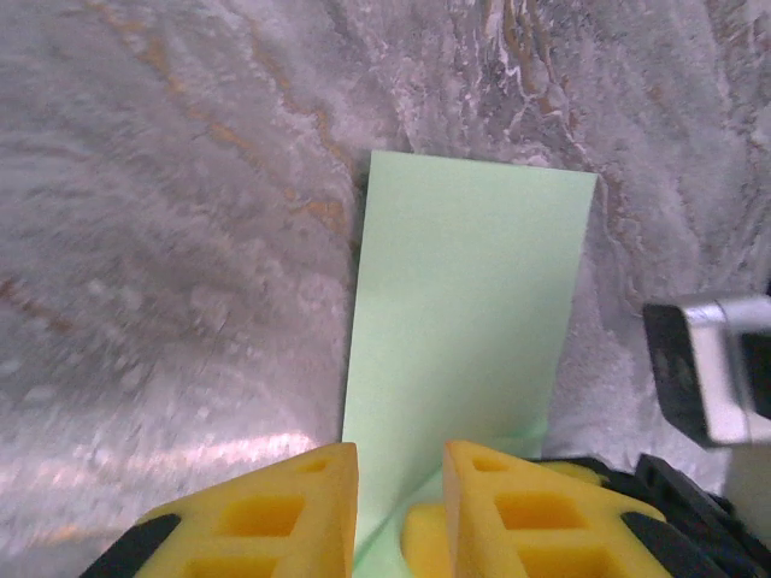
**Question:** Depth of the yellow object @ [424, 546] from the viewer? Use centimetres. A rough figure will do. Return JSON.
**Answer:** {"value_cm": 14}

